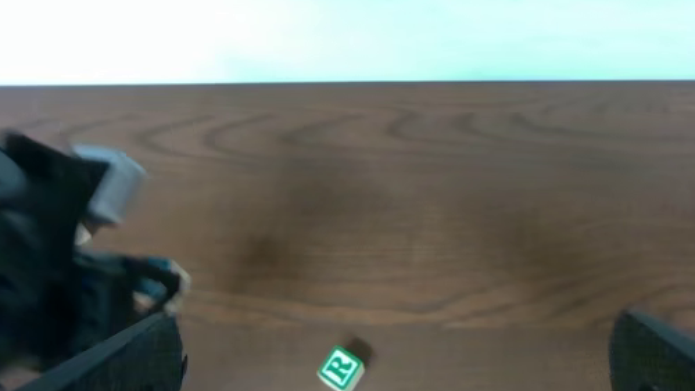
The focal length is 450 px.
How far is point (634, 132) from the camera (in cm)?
58.4
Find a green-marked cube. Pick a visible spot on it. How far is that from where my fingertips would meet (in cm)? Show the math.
Where the fingertips would meet: at (387, 347), depth: about 9.5 cm
Green-marked cube: at (341, 370), depth: about 39.6 cm
Forward = object depth - fingertip depth = 39.6 - 9.5 = 30.1 cm
Right of the fingertips: about -4.1 cm
Down from the fingertips: about 13.2 cm
Straight-line distance = sqrt(forward^2 + right^2 + down^2) = sqrt(30.1^2 + (-4.1)^2 + 13.2^2) = 33.1 cm
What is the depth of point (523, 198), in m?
0.528
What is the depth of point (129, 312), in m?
0.257
